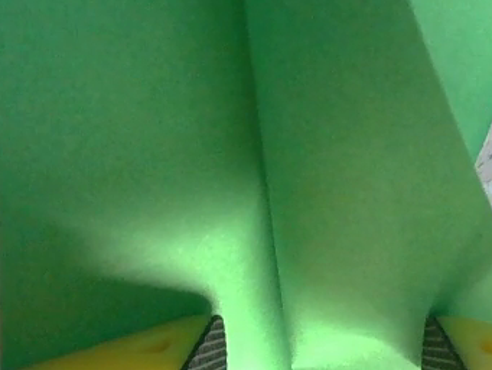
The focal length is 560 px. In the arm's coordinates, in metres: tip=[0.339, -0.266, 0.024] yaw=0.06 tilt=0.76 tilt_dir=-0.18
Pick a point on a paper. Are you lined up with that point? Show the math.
Paper: at (143, 78)
Spot straight below the gripper: (289, 310)
Offset right in the picture ≈ -0.015 m
Offset up in the picture ≈ 0.051 m
Picture right, in the arm's axes = (cos(yaw), sin(yaw)) = (cos(0.06), sin(0.06)) = (0.998, 0.060)
Picture up, in the arm's axes = (-sin(yaw), cos(yaw)) = (-0.060, 0.998)
Move = offset right × picture right + offset up × picture up = -0.015 × (0.998, 0.060) + 0.051 × (-0.060, 0.998) = (-0.018, 0.050) m
Target = tip + move = (0.339, -0.266) + (-0.018, 0.050) = (0.321, -0.216) m
Length of the move = √((-0.018)² + 0.050²) = 0.053 m
Lined up (within 0.02 m)? 0.053 ≥ 0.02, so no
